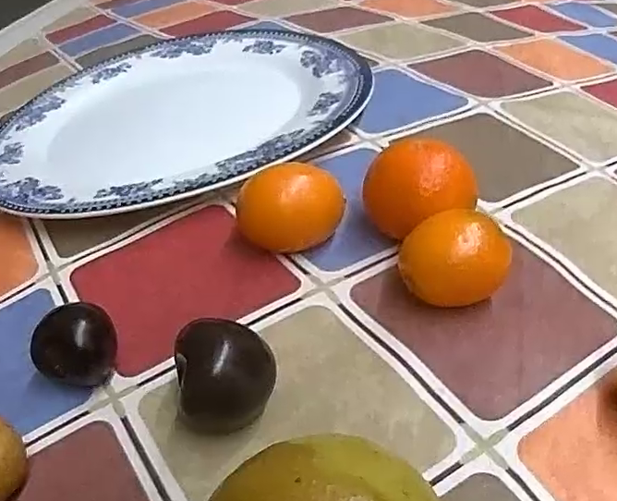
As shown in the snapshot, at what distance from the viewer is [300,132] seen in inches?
9.84

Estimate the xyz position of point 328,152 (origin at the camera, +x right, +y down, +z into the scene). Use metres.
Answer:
(0.009, -0.045, 0.258)

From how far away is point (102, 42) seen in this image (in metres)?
0.463

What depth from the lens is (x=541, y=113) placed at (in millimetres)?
286

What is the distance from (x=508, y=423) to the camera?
14.2cm

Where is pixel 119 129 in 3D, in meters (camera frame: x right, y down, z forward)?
(-0.101, -0.069, 0.296)

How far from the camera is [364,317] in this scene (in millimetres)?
176

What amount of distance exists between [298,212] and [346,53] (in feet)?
0.557

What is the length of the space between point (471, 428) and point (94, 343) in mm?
108

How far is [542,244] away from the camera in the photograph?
0.656ft

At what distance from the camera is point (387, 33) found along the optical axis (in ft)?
1.285

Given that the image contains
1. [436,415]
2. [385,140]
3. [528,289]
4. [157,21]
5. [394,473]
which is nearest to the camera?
[394,473]

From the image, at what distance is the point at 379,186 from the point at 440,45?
223mm

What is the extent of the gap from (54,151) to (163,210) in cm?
10.3

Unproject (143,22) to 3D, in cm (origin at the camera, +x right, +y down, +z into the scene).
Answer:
(-15.1, -22.0, 49.3)

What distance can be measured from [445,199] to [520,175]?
0.074 m

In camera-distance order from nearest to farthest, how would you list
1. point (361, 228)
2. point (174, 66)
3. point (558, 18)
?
point (361, 228), point (174, 66), point (558, 18)

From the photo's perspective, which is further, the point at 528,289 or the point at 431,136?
the point at 431,136

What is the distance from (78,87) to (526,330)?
1.019 feet

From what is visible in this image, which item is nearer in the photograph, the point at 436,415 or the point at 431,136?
the point at 436,415

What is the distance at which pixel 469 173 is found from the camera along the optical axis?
0.620ft

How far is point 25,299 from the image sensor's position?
0.654ft
